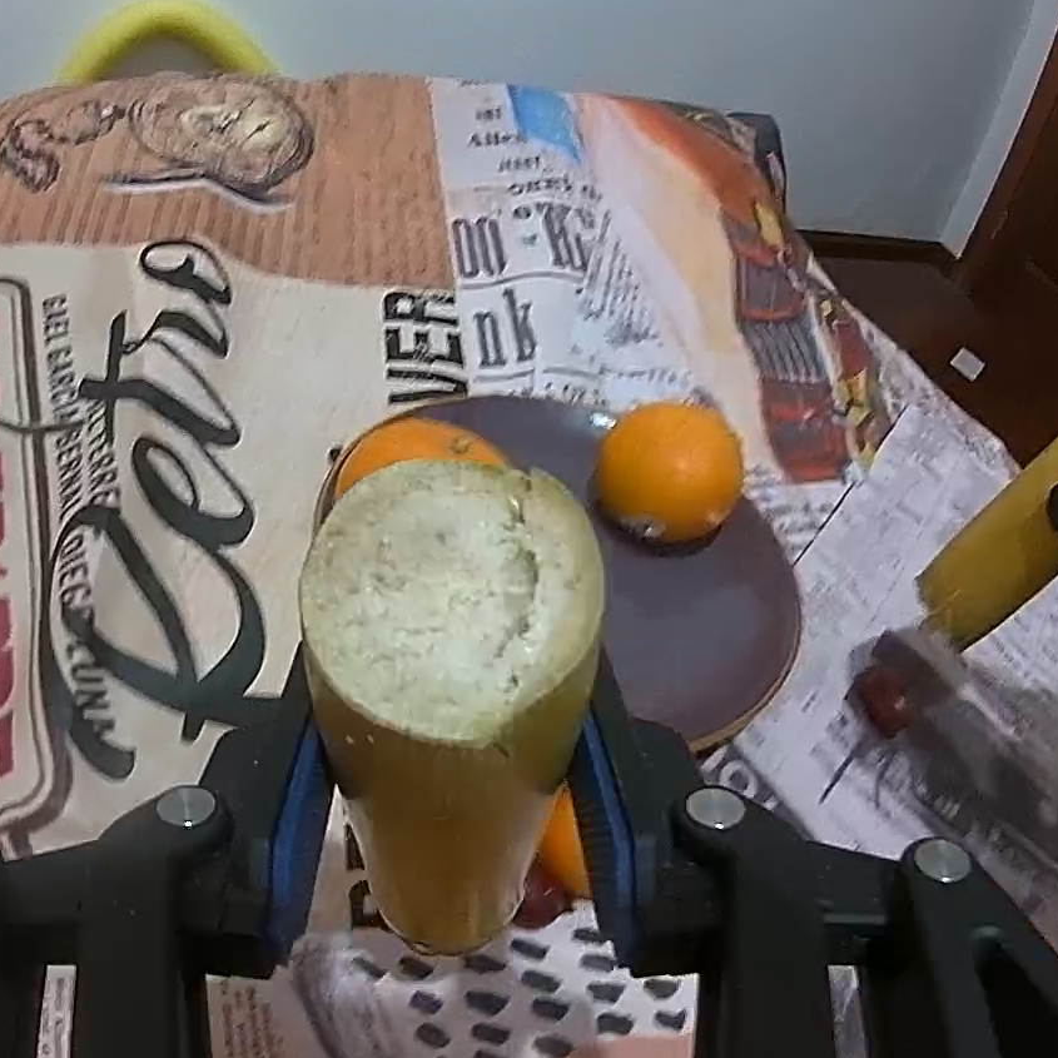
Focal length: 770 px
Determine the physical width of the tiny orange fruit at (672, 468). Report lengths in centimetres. about 6.2 cm
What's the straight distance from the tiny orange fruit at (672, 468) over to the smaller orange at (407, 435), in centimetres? about 11.1 cm
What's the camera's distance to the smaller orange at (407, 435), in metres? about 0.266 m
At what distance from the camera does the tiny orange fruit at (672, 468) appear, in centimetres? about 30.2 cm
